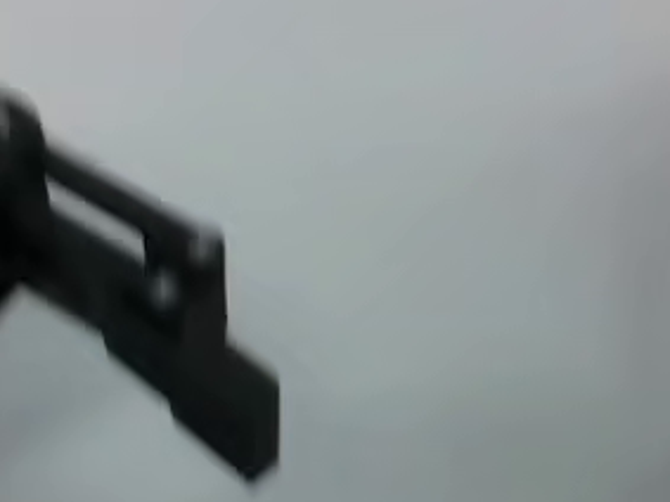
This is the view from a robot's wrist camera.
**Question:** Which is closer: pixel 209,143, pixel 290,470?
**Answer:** Pixel 290,470 is the nearer one.

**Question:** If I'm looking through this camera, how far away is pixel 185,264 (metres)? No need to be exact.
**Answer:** 0.23 meters.

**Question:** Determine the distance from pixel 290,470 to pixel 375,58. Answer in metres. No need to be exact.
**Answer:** Looks like 0.15 meters.

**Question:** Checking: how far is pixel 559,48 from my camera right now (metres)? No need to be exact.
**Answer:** 0.43 meters, roughly.

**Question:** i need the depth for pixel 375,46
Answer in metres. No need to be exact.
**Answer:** Looks like 0.44 meters.

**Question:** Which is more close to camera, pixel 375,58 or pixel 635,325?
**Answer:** Pixel 635,325 is nearer the lens.

